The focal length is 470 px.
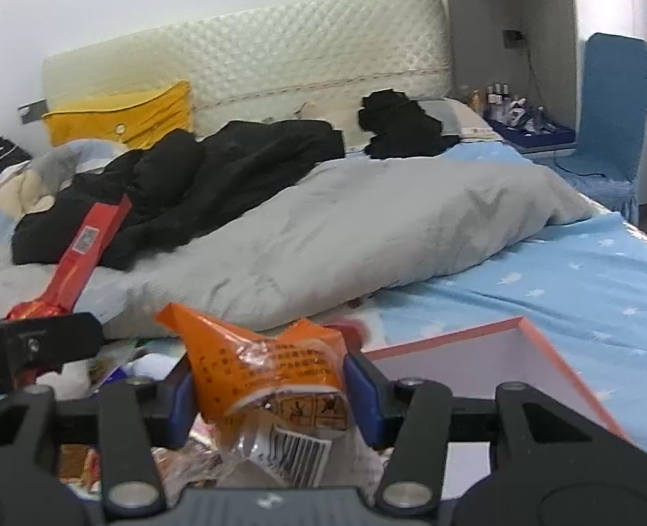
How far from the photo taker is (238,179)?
0.92 metres

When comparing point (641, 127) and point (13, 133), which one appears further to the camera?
point (13, 133)

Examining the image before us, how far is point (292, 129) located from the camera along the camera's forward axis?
1.06m

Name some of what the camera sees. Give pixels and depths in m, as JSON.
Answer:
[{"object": "orange packet", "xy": [265, 370], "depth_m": 0.119}, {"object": "pink-rimmed box", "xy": [548, 357], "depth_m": 0.446}]

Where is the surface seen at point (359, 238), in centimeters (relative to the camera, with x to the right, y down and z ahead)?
(5.9, -4.0, 75.4)

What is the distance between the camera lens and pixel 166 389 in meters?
0.10

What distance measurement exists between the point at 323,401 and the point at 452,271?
0.71 meters

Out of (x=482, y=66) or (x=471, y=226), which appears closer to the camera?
(x=471, y=226)

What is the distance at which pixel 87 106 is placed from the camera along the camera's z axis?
170.0 cm

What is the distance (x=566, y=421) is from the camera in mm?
76

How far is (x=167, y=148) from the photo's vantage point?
968mm

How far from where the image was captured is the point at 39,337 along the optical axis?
0.12m

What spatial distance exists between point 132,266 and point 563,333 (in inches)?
28.31

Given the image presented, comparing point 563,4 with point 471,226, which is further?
point 563,4

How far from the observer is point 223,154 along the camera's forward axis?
1008 mm

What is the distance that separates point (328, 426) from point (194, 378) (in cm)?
3.8

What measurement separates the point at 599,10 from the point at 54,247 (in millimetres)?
2078

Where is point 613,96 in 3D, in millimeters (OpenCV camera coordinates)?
(1130, -617, 1455)
